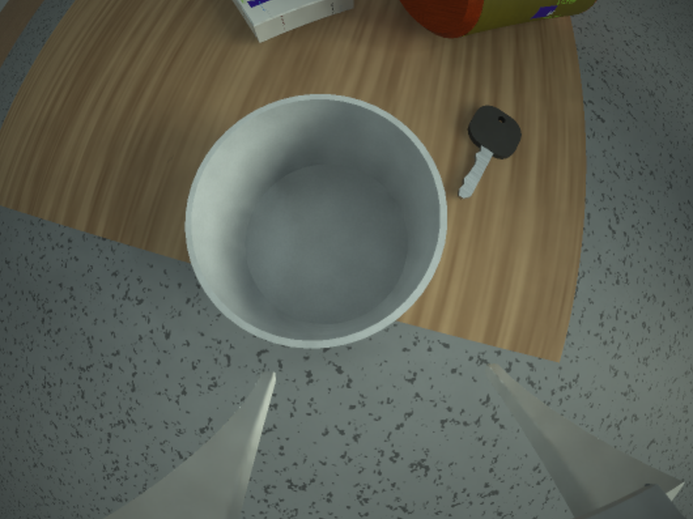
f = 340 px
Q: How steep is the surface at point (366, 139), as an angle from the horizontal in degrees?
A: 89 deg.
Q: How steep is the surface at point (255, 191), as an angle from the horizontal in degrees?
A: 87 deg.
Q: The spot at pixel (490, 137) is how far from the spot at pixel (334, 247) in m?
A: 0.09 m.
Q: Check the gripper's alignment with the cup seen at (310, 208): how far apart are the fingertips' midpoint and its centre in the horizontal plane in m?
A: 0.05 m.
